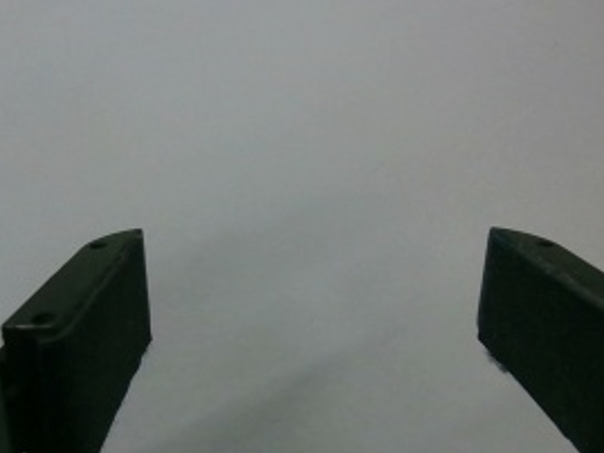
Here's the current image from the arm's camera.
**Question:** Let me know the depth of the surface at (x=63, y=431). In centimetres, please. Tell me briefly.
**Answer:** Seen from the camera, the surface at (x=63, y=431) lies at a depth of 6.7 cm.

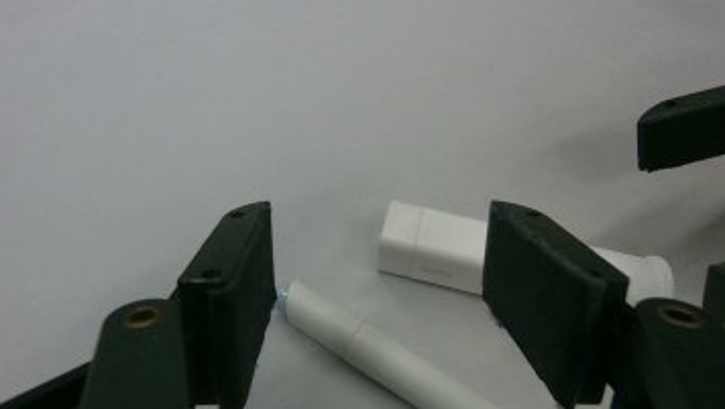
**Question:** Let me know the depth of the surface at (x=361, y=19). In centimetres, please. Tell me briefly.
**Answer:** Seen from the camera, the surface at (x=361, y=19) lies at a depth of 26.5 cm.

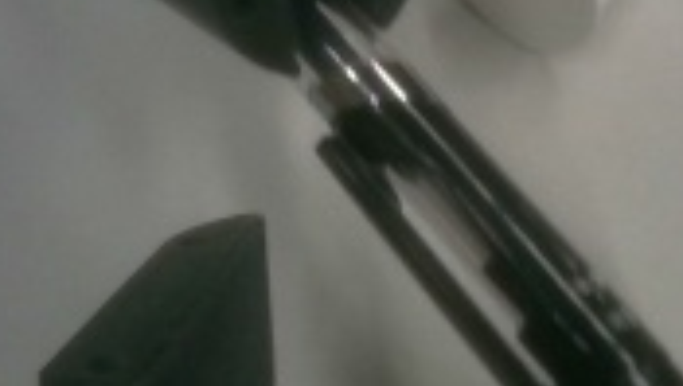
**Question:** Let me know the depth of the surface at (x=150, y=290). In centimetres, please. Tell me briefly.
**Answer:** Seen from the camera, the surface at (x=150, y=290) lies at a depth of 7.7 cm.

